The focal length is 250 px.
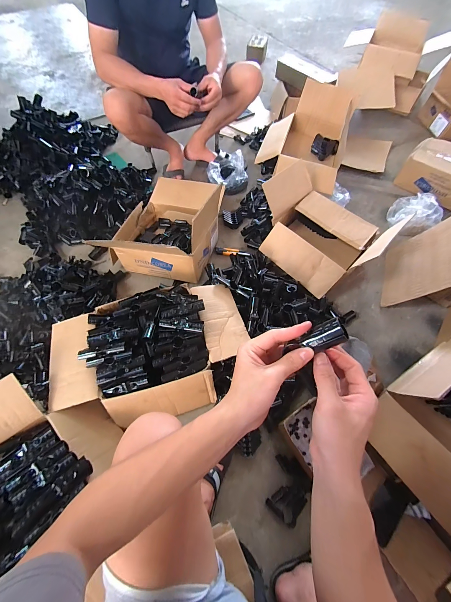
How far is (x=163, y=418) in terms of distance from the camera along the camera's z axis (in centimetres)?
39.6

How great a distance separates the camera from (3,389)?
621 millimetres

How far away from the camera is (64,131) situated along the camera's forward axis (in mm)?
1312

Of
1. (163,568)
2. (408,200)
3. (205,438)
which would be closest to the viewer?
(205,438)

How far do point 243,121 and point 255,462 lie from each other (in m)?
1.81

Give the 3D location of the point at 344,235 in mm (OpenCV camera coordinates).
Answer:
(478, -263, 989)

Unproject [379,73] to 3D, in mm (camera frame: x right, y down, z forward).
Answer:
(935, -1377, 1493)

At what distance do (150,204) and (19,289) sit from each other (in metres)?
0.60

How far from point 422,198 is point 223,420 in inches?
53.98

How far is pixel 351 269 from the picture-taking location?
89.9 centimetres

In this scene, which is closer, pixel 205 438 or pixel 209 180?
pixel 205 438

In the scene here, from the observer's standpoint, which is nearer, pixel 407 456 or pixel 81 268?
pixel 407 456

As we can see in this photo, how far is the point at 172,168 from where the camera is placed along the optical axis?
1285 millimetres

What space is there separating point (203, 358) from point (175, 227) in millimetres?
599

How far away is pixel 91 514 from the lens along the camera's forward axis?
0.860 ft

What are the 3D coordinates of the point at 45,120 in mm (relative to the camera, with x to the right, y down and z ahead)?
(-914, -916, 1249)

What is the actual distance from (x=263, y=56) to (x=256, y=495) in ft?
9.55

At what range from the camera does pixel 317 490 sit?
29.0 cm

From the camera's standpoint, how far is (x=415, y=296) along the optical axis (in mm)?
861

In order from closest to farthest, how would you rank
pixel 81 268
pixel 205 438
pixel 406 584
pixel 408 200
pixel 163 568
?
pixel 205 438
pixel 163 568
pixel 406 584
pixel 81 268
pixel 408 200

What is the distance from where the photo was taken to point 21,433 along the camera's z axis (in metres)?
0.62

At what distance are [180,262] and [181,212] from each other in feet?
1.06
